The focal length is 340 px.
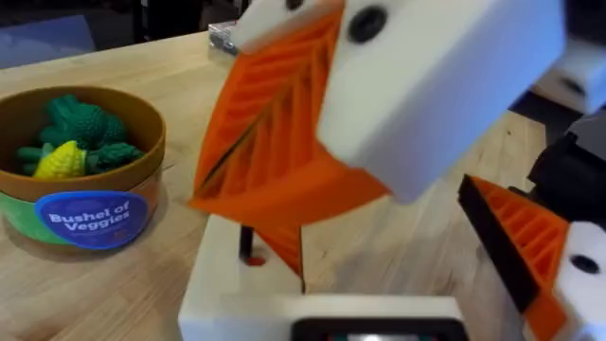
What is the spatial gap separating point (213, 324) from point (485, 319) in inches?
14.06

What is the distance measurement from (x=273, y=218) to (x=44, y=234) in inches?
9.81

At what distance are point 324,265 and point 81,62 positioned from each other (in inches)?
20.33

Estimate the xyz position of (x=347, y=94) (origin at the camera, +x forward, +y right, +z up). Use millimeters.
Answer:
(88, 12, 20)

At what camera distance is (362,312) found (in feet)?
0.204

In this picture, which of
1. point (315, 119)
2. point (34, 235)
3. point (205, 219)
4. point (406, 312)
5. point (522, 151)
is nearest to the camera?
point (406, 312)

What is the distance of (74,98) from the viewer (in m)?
0.312

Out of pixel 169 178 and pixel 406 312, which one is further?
pixel 169 178

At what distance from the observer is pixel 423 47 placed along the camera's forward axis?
7.9 cm

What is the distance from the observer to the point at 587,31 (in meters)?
0.089

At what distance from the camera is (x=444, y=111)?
84mm

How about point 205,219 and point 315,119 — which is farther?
point 205,219

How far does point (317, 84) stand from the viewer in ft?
0.365

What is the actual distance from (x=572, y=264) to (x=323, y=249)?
0.287 metres

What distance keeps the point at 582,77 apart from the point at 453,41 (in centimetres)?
4.9

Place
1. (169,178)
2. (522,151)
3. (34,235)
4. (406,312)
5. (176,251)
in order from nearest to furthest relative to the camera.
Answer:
(406,312) → (34,235) → (176,251) → (169,178) → (522,151)

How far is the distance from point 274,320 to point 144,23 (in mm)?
2920

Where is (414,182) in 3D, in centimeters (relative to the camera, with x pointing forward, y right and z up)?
(9.5, 3.1, -0.2)

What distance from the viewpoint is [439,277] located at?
0.372 metres

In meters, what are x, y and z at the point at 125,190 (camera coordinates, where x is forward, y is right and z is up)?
(0.265, -0.135, -0.013)

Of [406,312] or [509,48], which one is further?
[509,48]

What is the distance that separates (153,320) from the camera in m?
0.270

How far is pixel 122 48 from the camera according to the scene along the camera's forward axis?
0.632 meters
